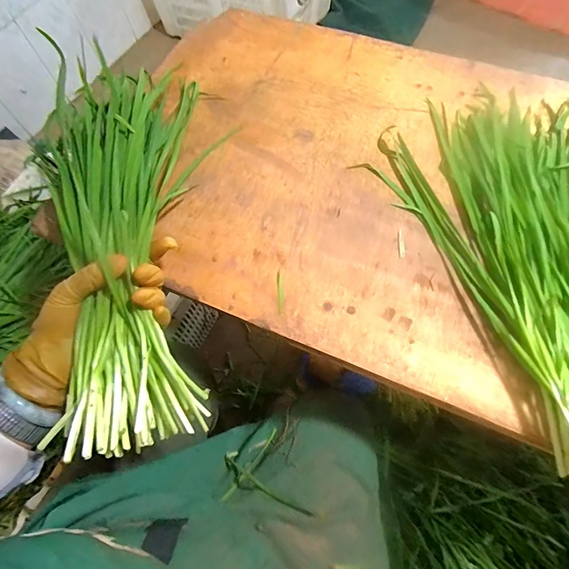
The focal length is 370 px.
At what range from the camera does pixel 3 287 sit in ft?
2.132

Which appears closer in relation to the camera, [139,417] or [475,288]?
[139,417]

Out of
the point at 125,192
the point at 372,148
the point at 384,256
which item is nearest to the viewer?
the point at 125,192

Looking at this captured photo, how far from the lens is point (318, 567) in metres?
0.365

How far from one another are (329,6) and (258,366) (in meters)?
1.458

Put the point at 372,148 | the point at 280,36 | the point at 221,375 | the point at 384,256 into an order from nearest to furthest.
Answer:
the point at 384,256 < the point at 372,148 < the point at 280,36 < the point at 221,375

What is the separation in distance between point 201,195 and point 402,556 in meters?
0.598

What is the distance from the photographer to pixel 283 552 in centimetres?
37.1

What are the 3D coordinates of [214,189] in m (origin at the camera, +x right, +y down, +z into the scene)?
(-0.084, -0.113, 0.437)

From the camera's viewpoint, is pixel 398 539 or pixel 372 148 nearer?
pixel 372 148

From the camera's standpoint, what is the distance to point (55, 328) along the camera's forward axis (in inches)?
12.13

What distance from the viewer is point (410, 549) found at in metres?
0.563

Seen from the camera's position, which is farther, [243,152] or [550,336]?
[243,152]

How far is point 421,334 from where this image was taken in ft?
1.164

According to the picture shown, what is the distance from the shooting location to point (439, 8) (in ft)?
4.875

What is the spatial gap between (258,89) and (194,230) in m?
0.237

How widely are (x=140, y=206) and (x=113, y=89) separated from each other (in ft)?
0.470

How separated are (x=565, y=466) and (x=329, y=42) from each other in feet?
1.898

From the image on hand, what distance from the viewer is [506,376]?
1.094 ft

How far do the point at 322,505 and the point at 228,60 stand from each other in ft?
1.949

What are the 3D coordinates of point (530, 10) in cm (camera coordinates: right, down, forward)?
(98.9, -110.4, 148.1)

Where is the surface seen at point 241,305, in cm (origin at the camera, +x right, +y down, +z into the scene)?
(-4.5, 2.2, 37.8)

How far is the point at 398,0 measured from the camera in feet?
4.880
